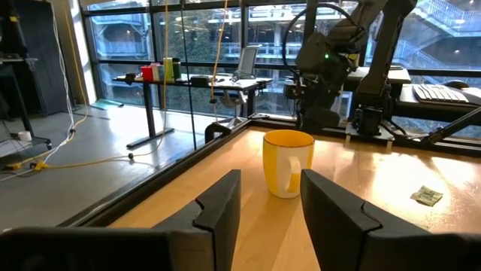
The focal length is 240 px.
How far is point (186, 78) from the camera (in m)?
2.384
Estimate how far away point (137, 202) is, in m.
0.404
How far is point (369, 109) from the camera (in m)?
0.680
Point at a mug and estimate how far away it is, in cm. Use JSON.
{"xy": [288, 147], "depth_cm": 37.6}
